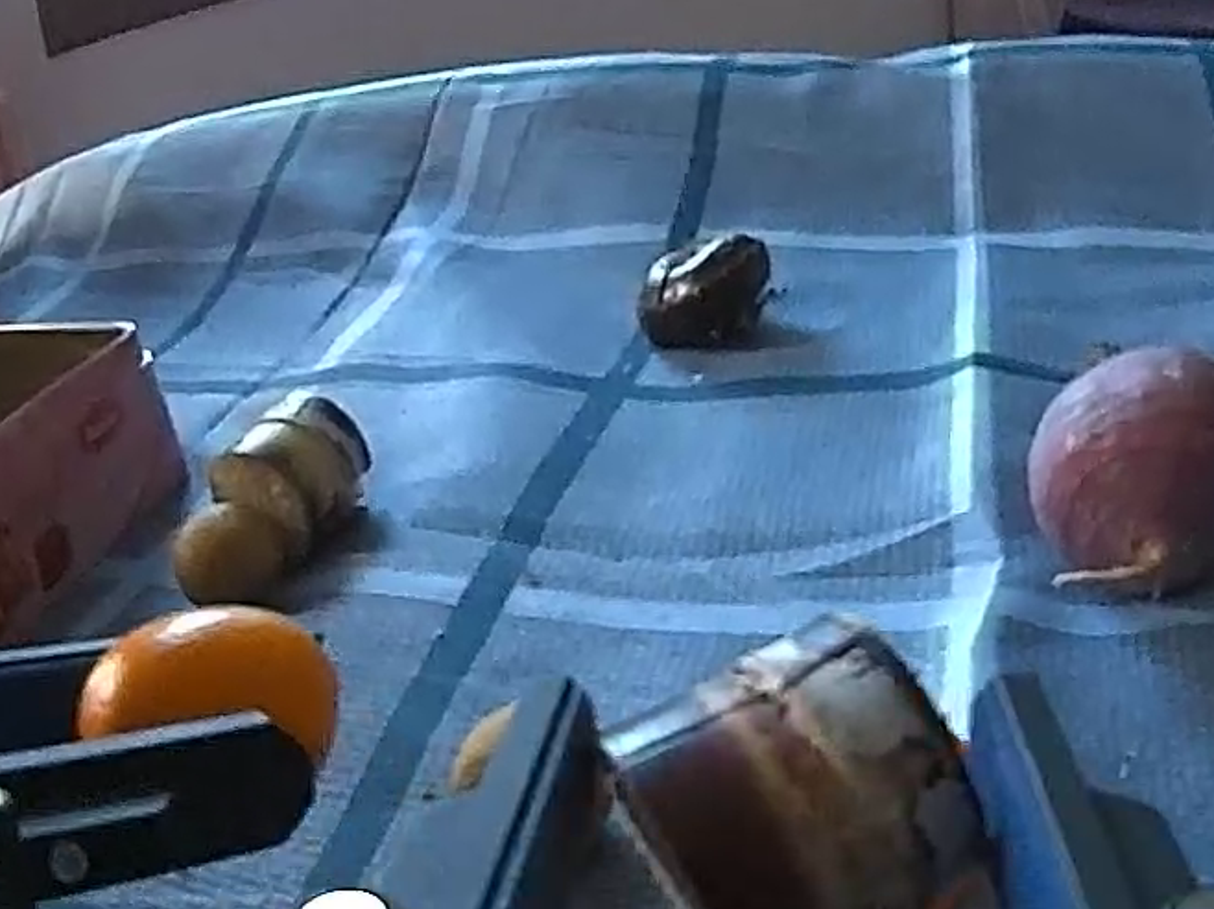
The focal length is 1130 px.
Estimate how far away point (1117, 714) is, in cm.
19.0
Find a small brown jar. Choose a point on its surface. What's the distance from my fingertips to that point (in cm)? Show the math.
Where the fingertips would meet: pixel (781, 729), depth ~ 12.9 cm
Small brown jar: pixel (799, 826), depth ~ 10.1 cm
Ahead = object depth - fingertip depth = 10.1 - 12.9 = -2.8 cm
Right of the fingertips ~ 0.2 cm
Down from the fingertips ~ 0.2 cm
Distance = sqrt(ahead**2 + right**2 + down**2) = sqrt((-2.8)**2 + 0.2**2 + 0.2**2) = 2.8 cm
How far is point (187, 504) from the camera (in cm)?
29.3
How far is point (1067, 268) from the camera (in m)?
0.371
